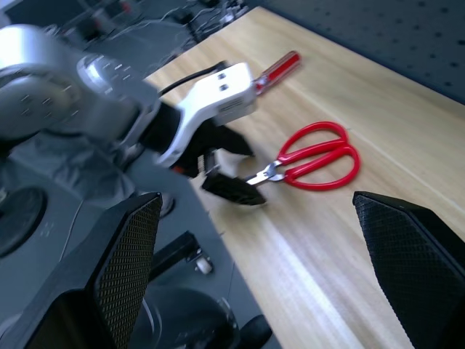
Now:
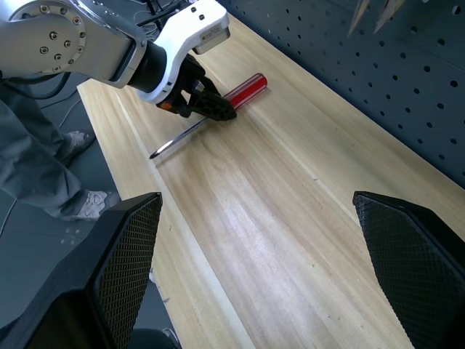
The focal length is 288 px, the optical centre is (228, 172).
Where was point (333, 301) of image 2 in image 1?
hidden
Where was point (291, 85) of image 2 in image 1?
[323, 57]
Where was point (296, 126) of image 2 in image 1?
[330, 90]
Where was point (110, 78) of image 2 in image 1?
moved
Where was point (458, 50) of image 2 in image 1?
out of view
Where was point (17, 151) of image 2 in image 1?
[81, 159]
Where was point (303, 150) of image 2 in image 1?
[337, 108]
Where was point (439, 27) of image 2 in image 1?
out of view
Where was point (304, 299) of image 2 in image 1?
[345, 227]
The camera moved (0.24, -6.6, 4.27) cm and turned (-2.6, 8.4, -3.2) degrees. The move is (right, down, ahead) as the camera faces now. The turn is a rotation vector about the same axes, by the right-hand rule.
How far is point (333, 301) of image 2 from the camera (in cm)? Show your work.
Match in image 1: hidden, so can't triangulate
Estimated depth ~ 24.6 cm
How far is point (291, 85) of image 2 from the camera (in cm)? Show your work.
Match in image 1: (323, 57)
Lens distortion: small
Corrected for the turn = (323, 57) rotated by (2.6, -8.4, 3.2) degrees = (286, 51)
Shift in y = 51 - 85 = -34 px
Pixels from centre = 51 - 172 = -121 px
Depth = (focal length * move down - pixels from centre * move ahead) / shift = (288 * (-6.6) - (-121) * 4.27) / (-34) = (-1900.8 - (-516.67)) / (-34) = -1384.13 / (-34) = 40.7 cm
